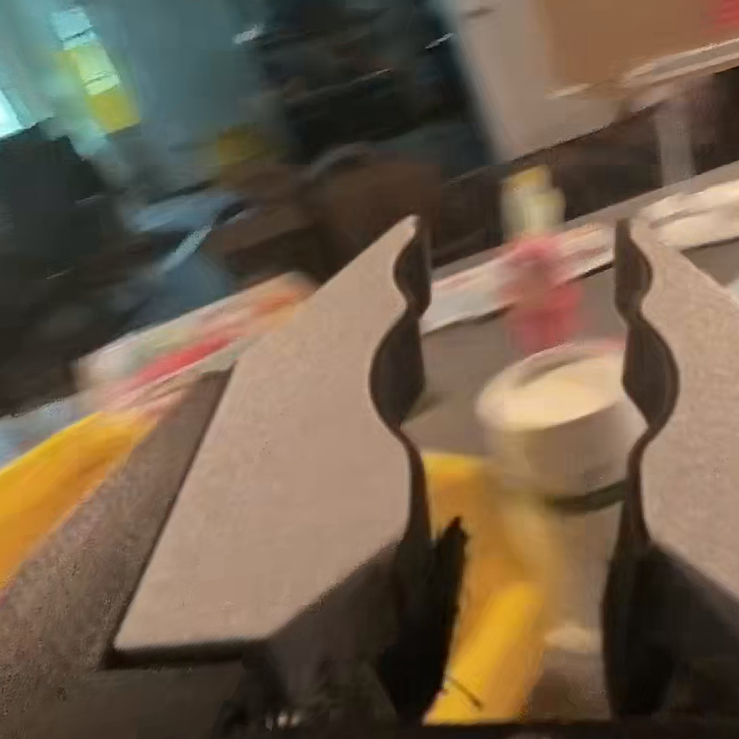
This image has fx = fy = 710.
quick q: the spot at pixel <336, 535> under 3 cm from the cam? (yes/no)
no
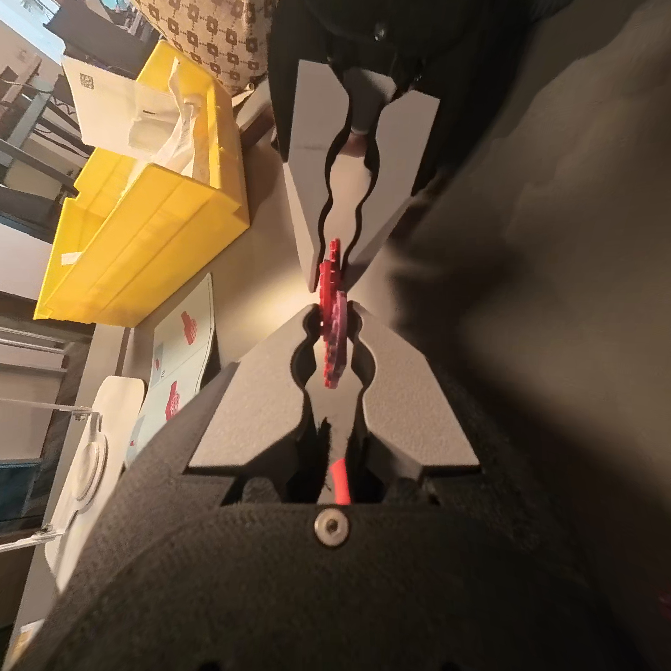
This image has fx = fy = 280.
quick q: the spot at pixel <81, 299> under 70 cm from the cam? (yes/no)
yes
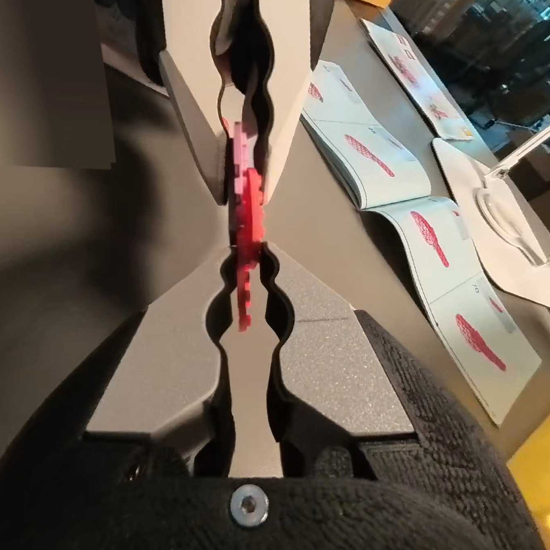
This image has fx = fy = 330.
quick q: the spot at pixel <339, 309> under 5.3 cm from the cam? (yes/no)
no
